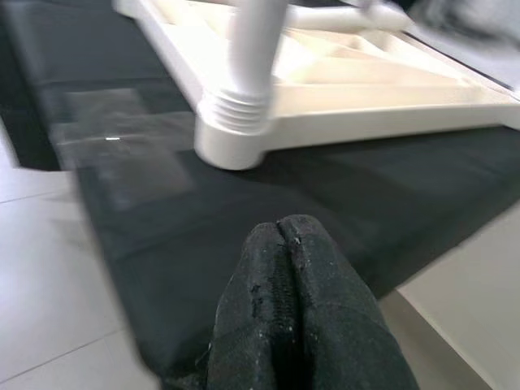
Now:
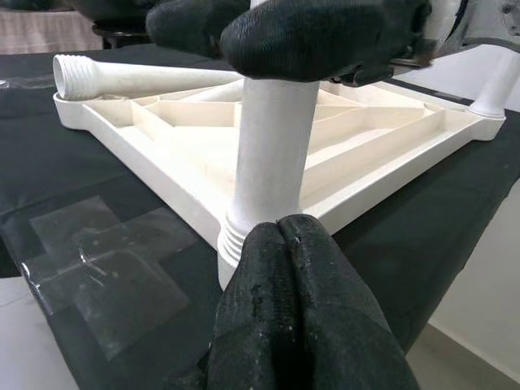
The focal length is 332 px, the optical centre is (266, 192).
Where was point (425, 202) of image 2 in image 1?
[438, 167]
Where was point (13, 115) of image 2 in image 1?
out of view
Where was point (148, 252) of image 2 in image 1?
[167, 142]
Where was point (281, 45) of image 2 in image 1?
moved
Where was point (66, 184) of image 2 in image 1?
[104, 71]
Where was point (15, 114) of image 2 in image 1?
out of view
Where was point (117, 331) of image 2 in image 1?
[127, 194]
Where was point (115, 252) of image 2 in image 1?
[138, 135]
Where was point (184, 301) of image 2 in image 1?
[190, 187]
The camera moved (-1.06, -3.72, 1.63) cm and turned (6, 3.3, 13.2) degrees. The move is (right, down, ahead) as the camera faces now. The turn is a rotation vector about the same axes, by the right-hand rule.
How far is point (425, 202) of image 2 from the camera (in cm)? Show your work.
Match in image 1: (438, 167)
Lens distortion: small
Without the rotation = (438, 167) rotated by (-6, -3.3, -13.2) degrees = (407, 167)
Parallax in y = 167 - 202 = -35 px
Pixels from centre = 167 - 192 = -25 px
Depth = (focal length * move down - pixels from centre * move ahead) / parallax = (332 * (-3.72) - (-25) * 1.63) / (-35) = (-1235.04 - (-40.75)) / (-35) = -1194.29 / (-35) = 34.1 cm
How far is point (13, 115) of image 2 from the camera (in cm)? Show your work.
Match in image 1: out of view, so can't triangulate
Depth by eye ~ 42.8 cm
